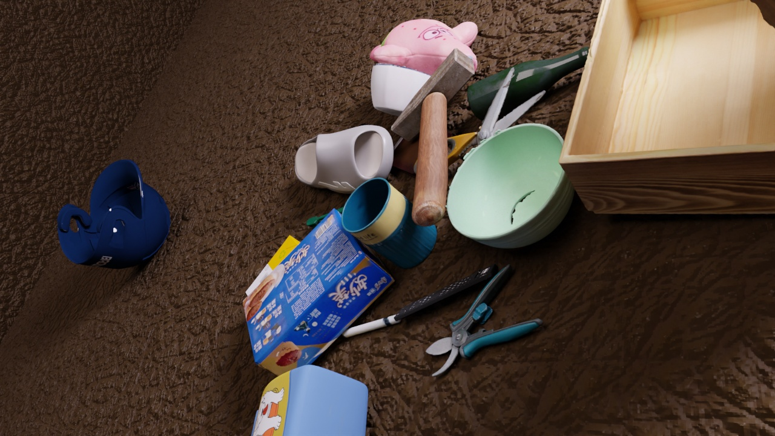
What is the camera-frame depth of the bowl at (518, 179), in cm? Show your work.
Edge pixels: (448, 192), (573, 192)
Physical size parallel to the image plane ≈ 14.2 cm
Size in the image = 573 − 448 = 125 px
Focal length ≈ 560 px
Depth = focal length × physical size / size in the image = 560 × 14.2 / 125 = 63.6 cm
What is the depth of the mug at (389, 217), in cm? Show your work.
Edge pixels: (352, 192), (426, 258)
Physical size parallel to the image plane ≈ 13.3 cm
Size in the image = √((426 − 352)² + (258 − 192)²) = 99 px
Depth = focal length × physical size / size in the image = 560 × 13.3 / 99 = 75.2 cm
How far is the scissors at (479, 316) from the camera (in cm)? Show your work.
Edge pixels: (435, 376), (536, 318)
Physical size parallel to the image plane ≈ 12.7 cm
Size in the image = √((536 − 435)² + (376 − 318)²) = 116 px
Depth = focal length × physical size / size in the image = 560 × 12.7 / 116 = 61.3 cm
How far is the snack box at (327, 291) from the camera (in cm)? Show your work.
Edge pixels: (254, 361), (373, 259)
Physical size parallel to the image plane ≈ 22.2 cm
Size in the image = √((373 − 254)² + (361 − 259)²) = 157 px
Depth = focal length × physical size / size in the image = 560 × 22.2 / 157 = 79.2 cm
